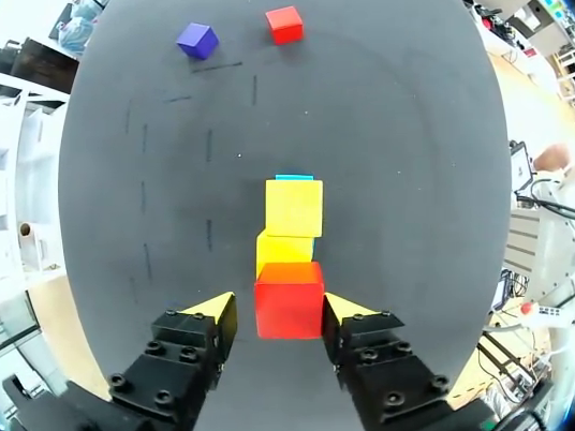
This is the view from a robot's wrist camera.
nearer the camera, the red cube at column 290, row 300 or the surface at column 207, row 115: the red cube at column 290, row 300
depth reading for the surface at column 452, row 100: 0.187m
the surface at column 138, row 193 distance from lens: 0.216m
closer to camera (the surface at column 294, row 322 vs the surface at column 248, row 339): the surface at column 294, row 322
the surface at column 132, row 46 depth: 0.197m
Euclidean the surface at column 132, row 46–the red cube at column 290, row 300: 0.373m
